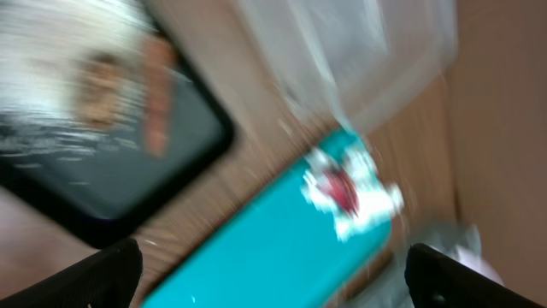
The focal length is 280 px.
**How far apart are the jaw tips and the black tray located at (101, 210)? Reply in plain English.**
The gap from the gripper tips to the black tray located at (101, 210) is around 0.271 meters.

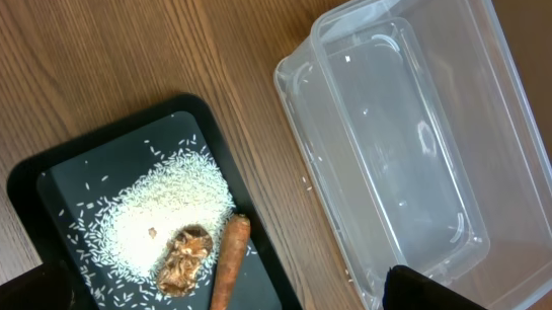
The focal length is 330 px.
**How far apart are the jaw tips and the black tray located at (109, 152)? Reply in plain English.**
The gap from the gripper tips to the black tray located at (109, 152) is around 0.260 meters.

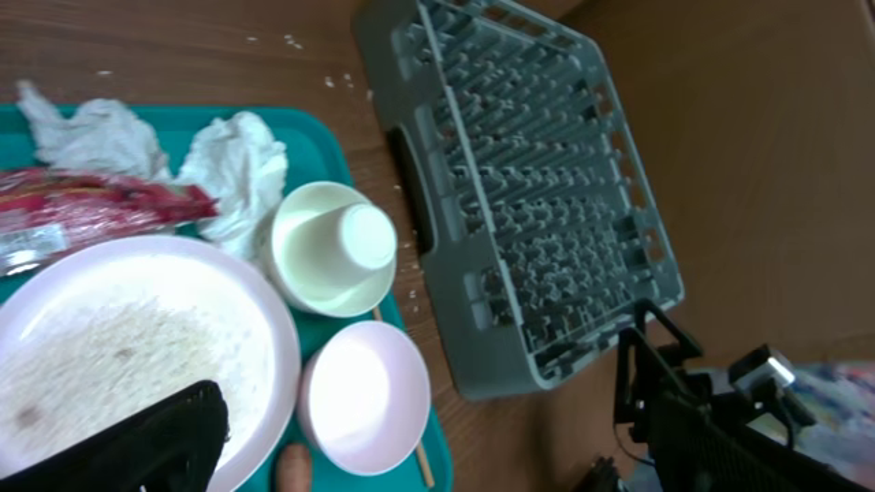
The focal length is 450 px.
**How far apart are the jaw tips and the plate located at (151, 315)? Reply in plain English.**
The gap from the gripper tips to the plate located at (151, 315) is around 0.292 meters.

